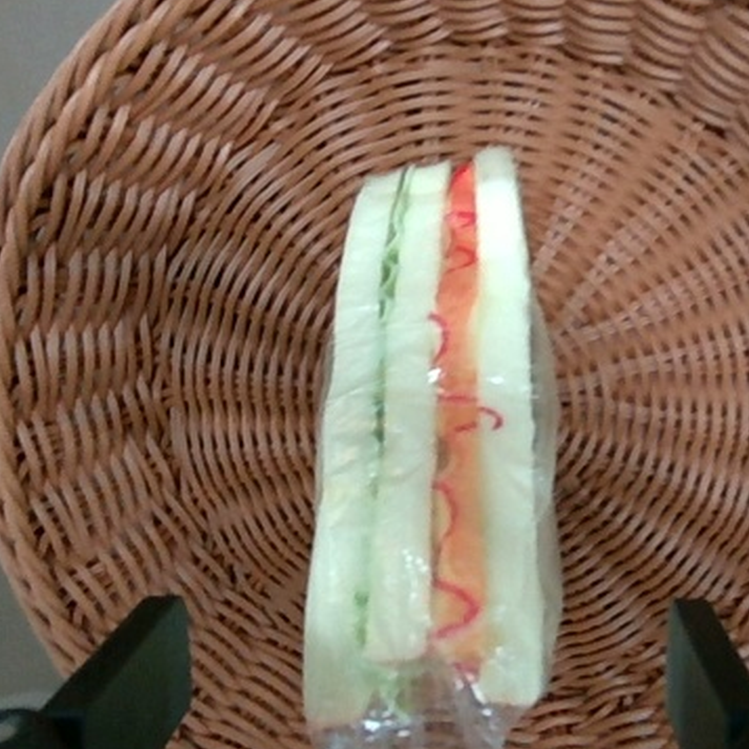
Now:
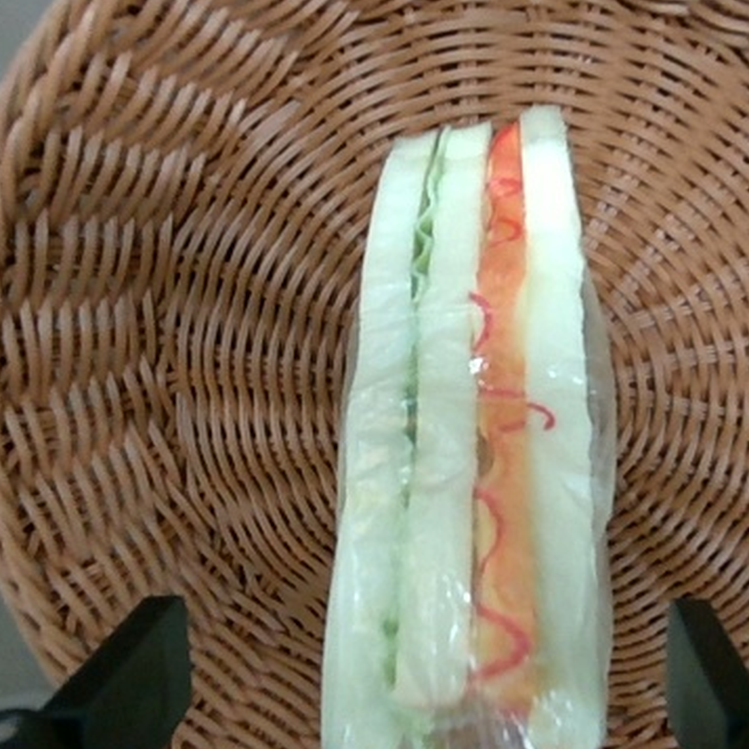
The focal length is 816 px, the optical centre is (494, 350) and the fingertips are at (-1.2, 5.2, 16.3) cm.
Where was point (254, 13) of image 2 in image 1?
[239, 68]
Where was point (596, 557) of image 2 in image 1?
[538, 535]
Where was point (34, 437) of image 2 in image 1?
[43, 449]
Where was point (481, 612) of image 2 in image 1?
[438, 583]
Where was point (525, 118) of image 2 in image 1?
[479, 159]
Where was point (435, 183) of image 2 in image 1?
[400, 217]
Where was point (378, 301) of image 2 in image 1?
[351, 321]
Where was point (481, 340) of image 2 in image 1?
[439, 354]
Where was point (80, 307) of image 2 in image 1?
[84, 331]
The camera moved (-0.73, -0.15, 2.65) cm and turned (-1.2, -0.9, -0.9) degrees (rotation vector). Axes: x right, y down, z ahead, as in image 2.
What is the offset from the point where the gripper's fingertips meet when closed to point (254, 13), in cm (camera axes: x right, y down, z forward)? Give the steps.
In image 1: (239, 68)
Lens distortion: small
Without the rotation = (239, 68) rotated by (1.2, 0.9, 0.9) degrees = (256, 46)
Parallax in y = 46 - 13 = 33 px
Pixels from centre = 46 - 350 = -304 px
Depth = (focal length · move down - pixels from centre · move ahead) / parallax = (816 · (-0.15) - (-304) · 2.65) / 33 = (-122.4 - (-805.6)) / 33 = 683.2 / 33 = 20.7 cm
Right of the camera = (x - centre x) · depth / focal length = (254 - 494) · 20.7 / 816 = -6.1 cm
Down from the camera = (y - centre y) · depth / focal length = (13 - 350) · 20.7 / 816 = -8.5 cm
Offset = (right, down, depth) - fingertips = (-6.1, -8.5, 20.7) - (-1.2, 5.2, 16.3) = (-4.9, -13.7, 4.4) cm
Would the fingertips close on that exact spot? no
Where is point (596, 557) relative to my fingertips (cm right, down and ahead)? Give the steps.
In image 1: (538, 535)
Lens distortion: small
Without the rotation = (538, 535) rotated by (1.2, 0.9, 0.9) degrees = (548, 518)
Parallax in x = 548 - 596 = -48 px
Pixels from centre = 548 - 494 = 54 px
Depth = (focal length · move right - pixels from centre · move ahead) / parallax = (816 · (-0.73) - 54 · 2.65) / (-48) = (-595.68 - 143.1) / (-48) = -738.78 / (-48) = 15.4 cm
Right of the camera = (x - centre x) · depth / focal length = (596 - 494) · 15.4 / 816 = 1.9 cm
Down from the camera = (y - centre y) · depth / focal length = (557 - 350) · 15.4 / 816 = 3.9 cm
Offset = (right, down, depth) - fingertips = (1.9, 3.9, 15.4) - (-1.2, 5.2, 16.3) = (3.1, -1.3, -0.9) cm
Would the fingertips close on that exact spot? maybe
